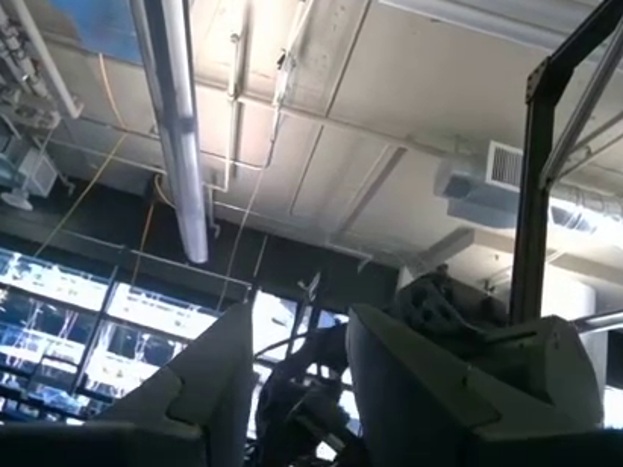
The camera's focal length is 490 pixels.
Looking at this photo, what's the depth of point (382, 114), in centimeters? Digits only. 263.6
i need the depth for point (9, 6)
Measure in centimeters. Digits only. 220.7
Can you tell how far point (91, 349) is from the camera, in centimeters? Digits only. 343.3
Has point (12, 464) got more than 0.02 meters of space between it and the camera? yes
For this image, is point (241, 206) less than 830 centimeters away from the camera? yes
